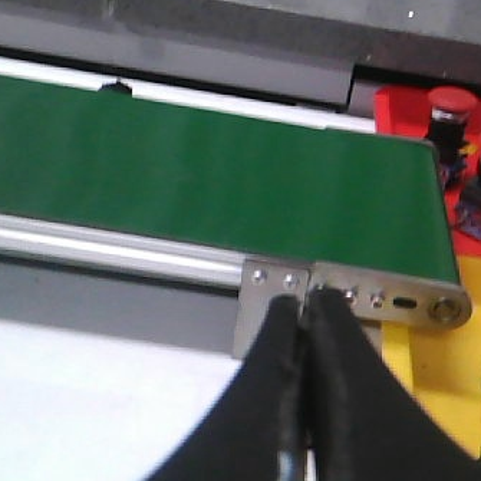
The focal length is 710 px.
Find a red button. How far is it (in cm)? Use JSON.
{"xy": [453, 99], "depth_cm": 53.4}
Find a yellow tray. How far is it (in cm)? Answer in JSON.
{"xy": [440, 365], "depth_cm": 39.4}
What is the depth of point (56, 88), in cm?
47.3
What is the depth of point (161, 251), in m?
0.35
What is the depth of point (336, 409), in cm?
7.9
